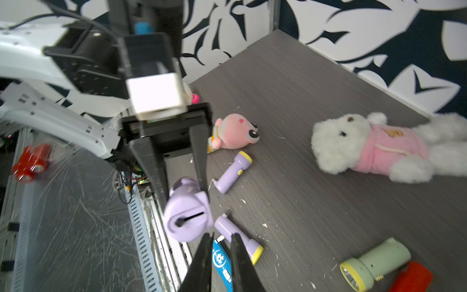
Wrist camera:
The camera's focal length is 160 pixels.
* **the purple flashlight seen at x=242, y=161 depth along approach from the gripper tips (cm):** 32.5
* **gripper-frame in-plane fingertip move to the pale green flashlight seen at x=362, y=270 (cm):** right 24.9, down 23.0
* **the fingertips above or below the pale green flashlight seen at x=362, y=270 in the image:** above
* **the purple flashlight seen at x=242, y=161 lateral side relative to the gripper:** right
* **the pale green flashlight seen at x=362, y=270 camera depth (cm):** 29.6
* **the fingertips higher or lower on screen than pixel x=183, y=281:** higher
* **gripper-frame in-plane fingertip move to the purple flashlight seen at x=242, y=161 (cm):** right 4.5, down 14.7
